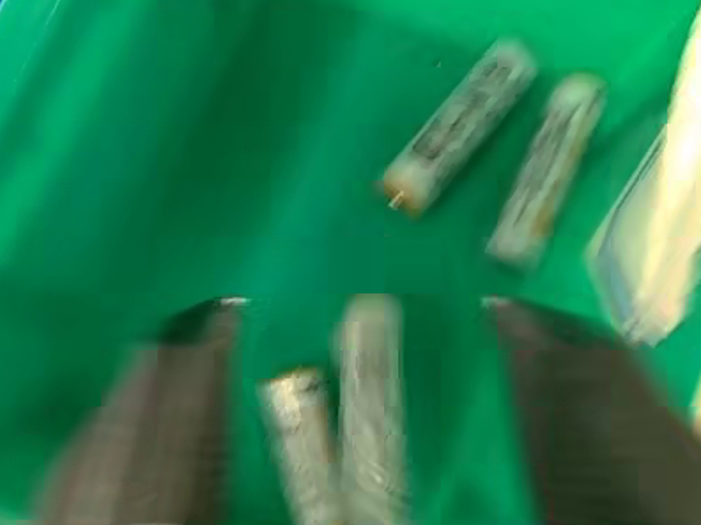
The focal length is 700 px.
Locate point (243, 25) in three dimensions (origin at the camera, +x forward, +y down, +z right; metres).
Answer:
(0.200, -0.069, -0.031)

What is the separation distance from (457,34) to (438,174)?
44mm

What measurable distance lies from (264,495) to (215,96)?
0.110 m

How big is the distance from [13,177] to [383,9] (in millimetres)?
125

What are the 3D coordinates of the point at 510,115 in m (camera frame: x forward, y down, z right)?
(0.202, -0.041, 0.044)

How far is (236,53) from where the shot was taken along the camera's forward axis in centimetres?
19.9

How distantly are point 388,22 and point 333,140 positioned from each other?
0.129ft

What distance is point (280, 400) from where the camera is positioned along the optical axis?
6.57 inches

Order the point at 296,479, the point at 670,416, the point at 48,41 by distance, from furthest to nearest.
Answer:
the point at 296,479
the point at 48,41
the point at 670,416

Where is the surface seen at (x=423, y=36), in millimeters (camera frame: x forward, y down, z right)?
(205, -65, 21)

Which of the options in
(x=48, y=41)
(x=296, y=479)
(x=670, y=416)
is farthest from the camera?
(x=296, y=479)

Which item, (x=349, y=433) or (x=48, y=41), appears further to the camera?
(x=349, y=433)

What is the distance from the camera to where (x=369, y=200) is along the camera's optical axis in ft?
0.639

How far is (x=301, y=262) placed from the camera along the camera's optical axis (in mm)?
189

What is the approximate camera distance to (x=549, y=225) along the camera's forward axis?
7.38 inches

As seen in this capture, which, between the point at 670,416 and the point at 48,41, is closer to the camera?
the point at 670,416

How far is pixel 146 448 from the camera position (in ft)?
0.205

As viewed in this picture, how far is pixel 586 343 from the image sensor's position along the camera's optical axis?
86 mm

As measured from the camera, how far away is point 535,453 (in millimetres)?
87

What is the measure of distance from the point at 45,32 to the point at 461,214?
118 mm

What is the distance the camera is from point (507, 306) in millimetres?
103

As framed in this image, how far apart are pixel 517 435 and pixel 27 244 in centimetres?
9.4

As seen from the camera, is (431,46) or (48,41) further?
(431,46)
